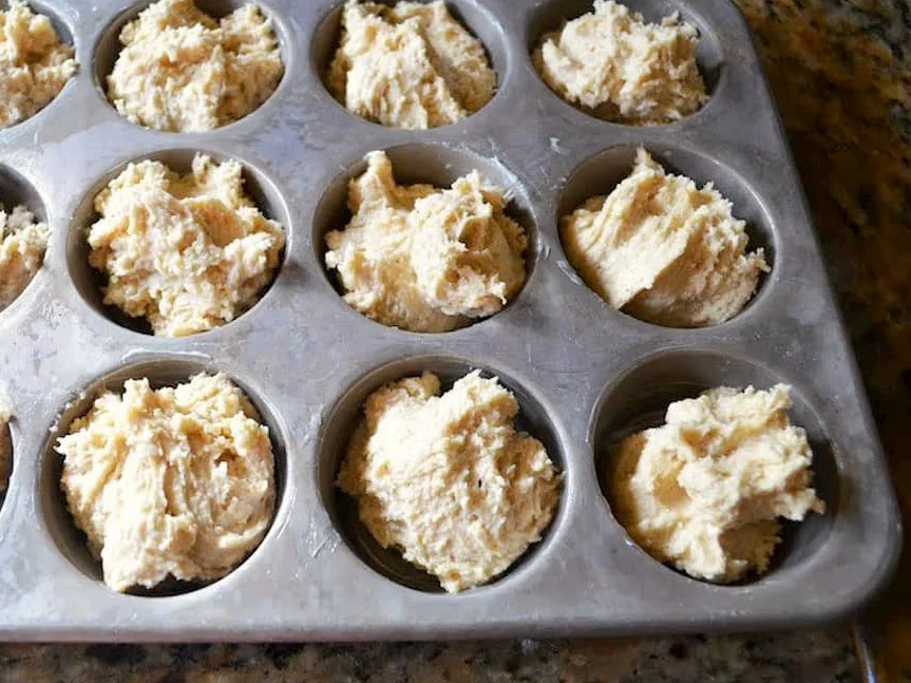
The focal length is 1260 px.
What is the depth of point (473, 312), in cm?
42.2
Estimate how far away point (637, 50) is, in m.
0.462
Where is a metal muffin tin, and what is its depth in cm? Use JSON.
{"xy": [312, 331], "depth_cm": 41.5}
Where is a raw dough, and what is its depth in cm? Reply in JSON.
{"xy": [170, 479], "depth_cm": 38.9}
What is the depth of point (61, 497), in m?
0.400
